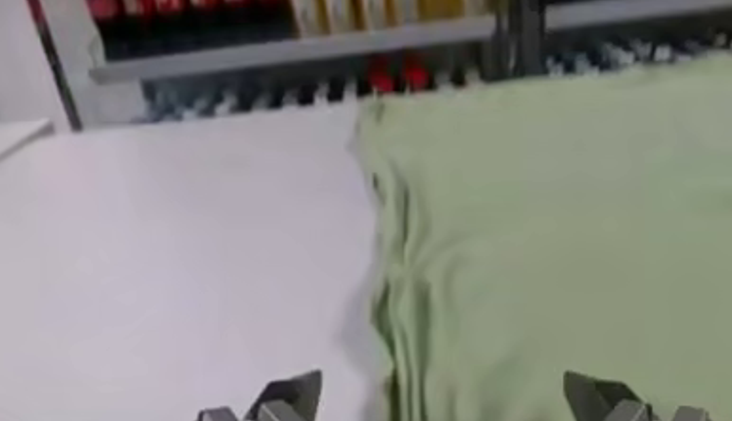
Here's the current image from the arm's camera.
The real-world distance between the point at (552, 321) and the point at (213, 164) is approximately 330 millimetres.
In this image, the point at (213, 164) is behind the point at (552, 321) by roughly 242 millimetres.
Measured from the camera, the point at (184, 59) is 1373 millimetres away.
